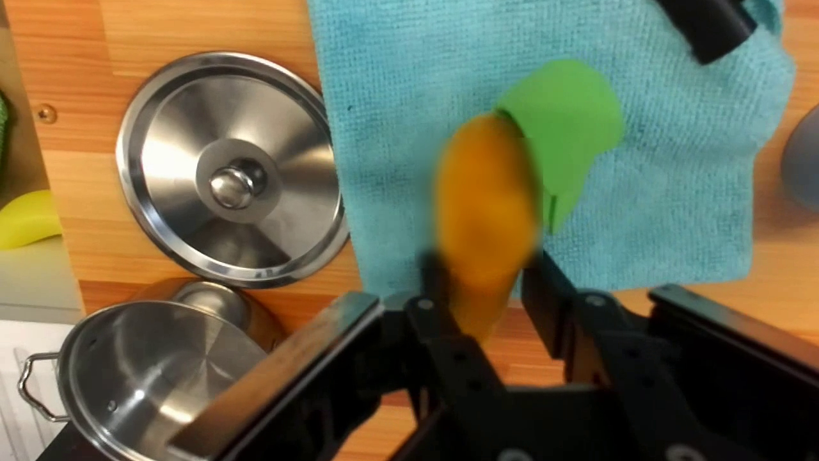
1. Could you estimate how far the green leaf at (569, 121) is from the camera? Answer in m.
0.153 meters
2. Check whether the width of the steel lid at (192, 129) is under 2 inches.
no
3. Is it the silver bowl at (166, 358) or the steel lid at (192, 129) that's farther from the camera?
the silver bowl
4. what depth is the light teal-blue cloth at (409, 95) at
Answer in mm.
171 millimeters
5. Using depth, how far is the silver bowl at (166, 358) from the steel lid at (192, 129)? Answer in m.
0.109 meters
